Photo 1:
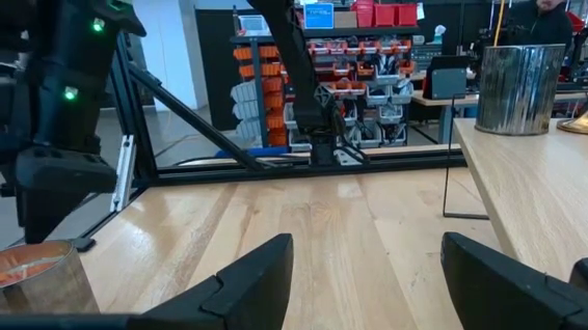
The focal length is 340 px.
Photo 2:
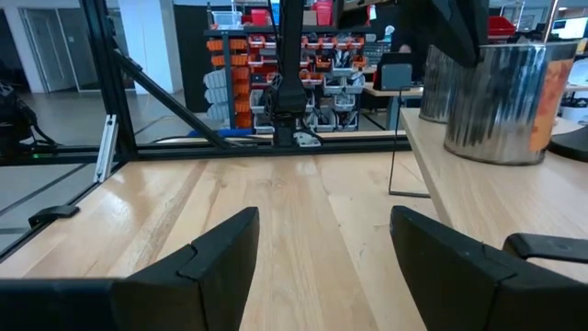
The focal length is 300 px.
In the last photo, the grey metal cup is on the right.
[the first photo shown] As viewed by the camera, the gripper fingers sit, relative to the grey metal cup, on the left.
